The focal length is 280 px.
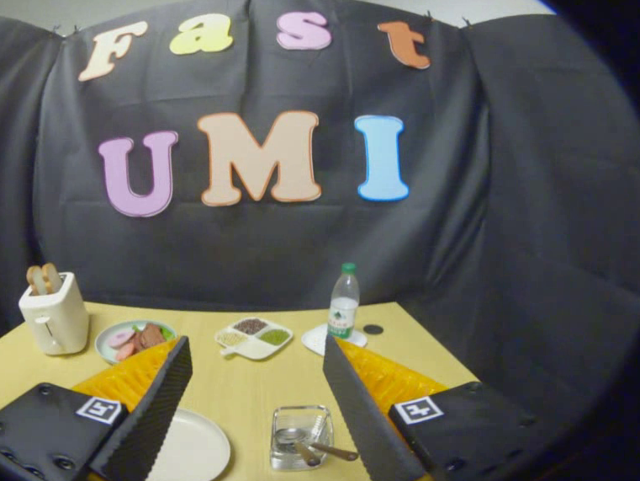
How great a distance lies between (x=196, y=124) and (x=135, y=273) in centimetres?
59.7

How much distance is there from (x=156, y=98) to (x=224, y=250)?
24.61 inches

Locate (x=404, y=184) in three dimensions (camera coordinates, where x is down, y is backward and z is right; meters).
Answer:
(-0.203, -0.859, 0.283)

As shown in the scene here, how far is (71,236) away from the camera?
68.4 centimetres

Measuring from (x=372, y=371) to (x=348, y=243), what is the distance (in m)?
0.761

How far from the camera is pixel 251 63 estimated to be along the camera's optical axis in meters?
0.695

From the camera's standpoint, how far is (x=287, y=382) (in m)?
0.480

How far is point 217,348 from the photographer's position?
1.910 ft

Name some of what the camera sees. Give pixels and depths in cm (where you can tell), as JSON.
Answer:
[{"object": "small dark disc", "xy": [372, 329], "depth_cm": 69.4}, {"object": "small saucer", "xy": [321, 339]}, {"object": "handle", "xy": [334, 451]}, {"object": "food plate", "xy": [134, 339], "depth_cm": 49.9}, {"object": "table", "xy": [244, 383], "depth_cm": 46.4}, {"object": "bottle", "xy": [343, 305], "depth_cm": 58.1}]

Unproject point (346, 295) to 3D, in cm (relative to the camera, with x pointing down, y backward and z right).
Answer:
(13.3, -58.2, 6.0)

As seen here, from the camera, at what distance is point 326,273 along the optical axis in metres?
0.875

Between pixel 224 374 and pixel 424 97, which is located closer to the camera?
pixel 224 374

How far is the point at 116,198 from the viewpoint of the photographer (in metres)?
0.701

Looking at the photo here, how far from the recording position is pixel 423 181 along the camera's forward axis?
2.826 feet

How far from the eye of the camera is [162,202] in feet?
2.423

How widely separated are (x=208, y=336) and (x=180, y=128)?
70.5 centimetres

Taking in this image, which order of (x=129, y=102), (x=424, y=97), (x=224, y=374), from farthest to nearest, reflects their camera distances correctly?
(x=424, y=97)
(x=129, y=102)
(x=224, y=374)

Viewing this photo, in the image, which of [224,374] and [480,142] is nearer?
[224,374]
